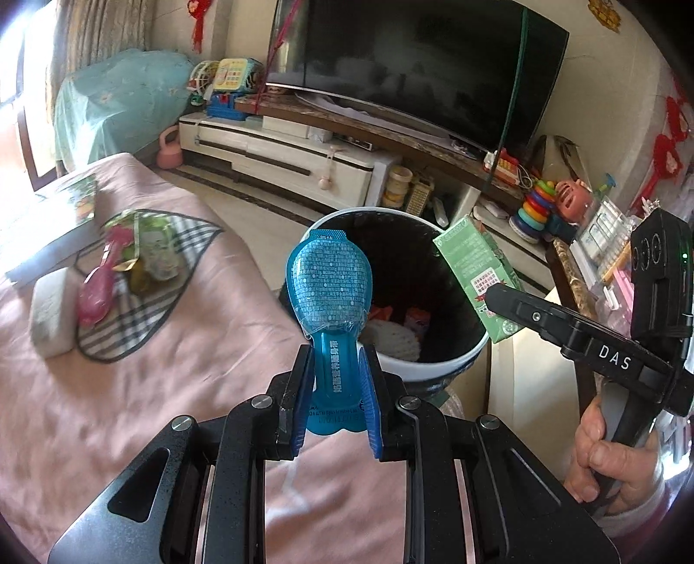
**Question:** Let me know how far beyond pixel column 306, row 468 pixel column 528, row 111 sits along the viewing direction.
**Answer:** approximately 487 millimeters

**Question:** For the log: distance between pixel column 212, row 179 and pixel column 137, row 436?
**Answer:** approximately 1404 millimeters

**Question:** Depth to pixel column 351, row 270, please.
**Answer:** approximately 132 millimeters

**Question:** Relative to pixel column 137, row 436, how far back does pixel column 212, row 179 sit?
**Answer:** approximately 1124 millimeters

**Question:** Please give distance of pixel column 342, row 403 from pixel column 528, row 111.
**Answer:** approximately 1122 millimeters

